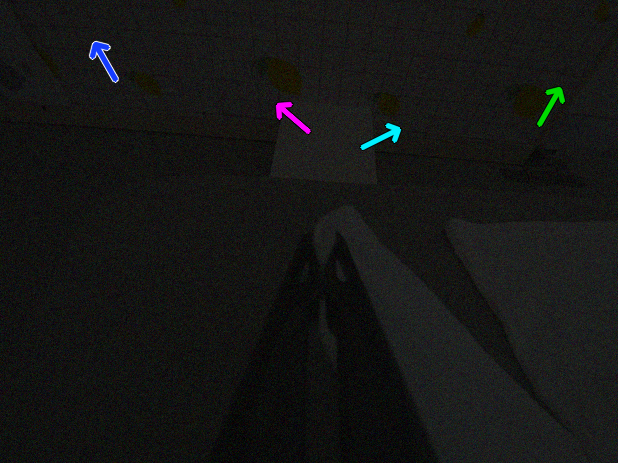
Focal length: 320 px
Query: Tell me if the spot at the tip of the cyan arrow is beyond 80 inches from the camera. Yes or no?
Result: No.
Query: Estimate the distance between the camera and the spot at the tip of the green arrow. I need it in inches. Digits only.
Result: 27.8
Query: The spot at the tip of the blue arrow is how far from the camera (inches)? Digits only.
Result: 27.1
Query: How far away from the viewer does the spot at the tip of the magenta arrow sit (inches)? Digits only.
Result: 31.5
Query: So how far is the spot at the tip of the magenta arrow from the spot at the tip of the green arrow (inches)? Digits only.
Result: 26.4
